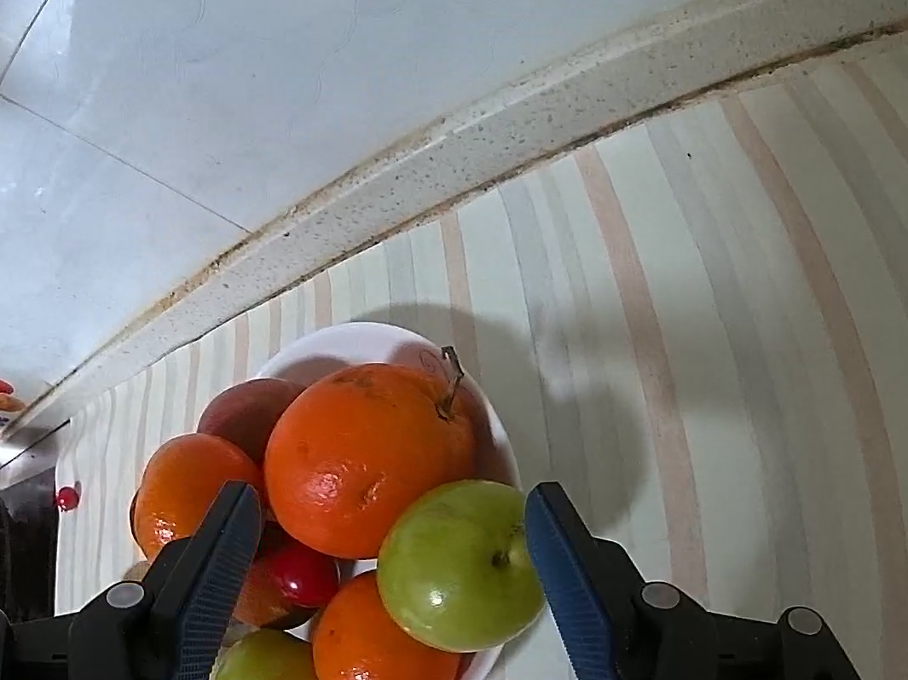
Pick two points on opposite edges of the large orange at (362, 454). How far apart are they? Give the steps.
True size ≈ 8.1 cm
Opposite edges: (279, 522), (446, 387)
Size in pixels = √((446 - 279)² + (522 - 387)²) = 215 px
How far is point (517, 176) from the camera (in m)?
0.27
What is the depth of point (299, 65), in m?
0.21
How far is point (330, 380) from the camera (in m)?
0.20
